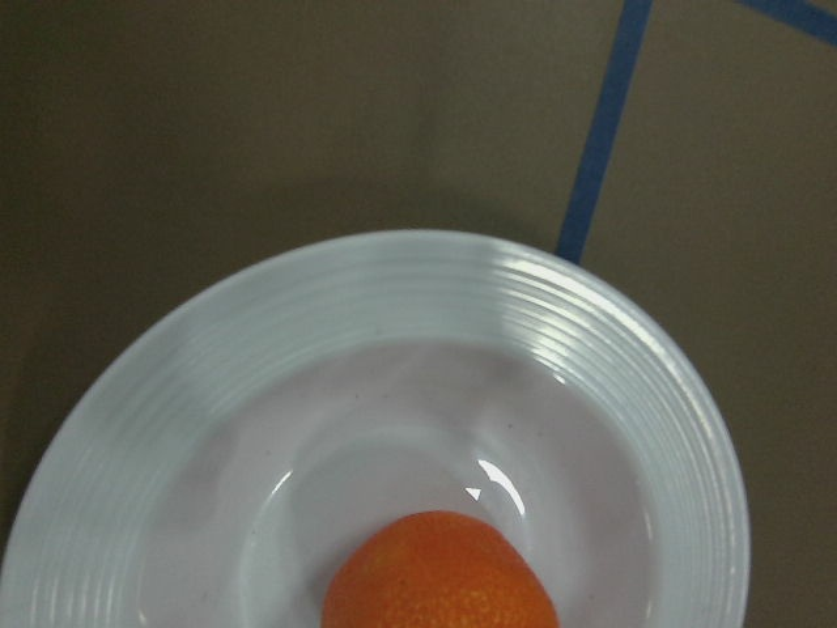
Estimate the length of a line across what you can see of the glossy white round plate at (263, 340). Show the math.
Real size ≈ 18.5 cm
Opposite edges: (60, 429), (726, 429)
Size in the image = 726 − 60 = 666 px
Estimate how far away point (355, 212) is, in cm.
19.2
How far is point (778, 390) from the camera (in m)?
0.232
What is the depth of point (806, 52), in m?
0.221
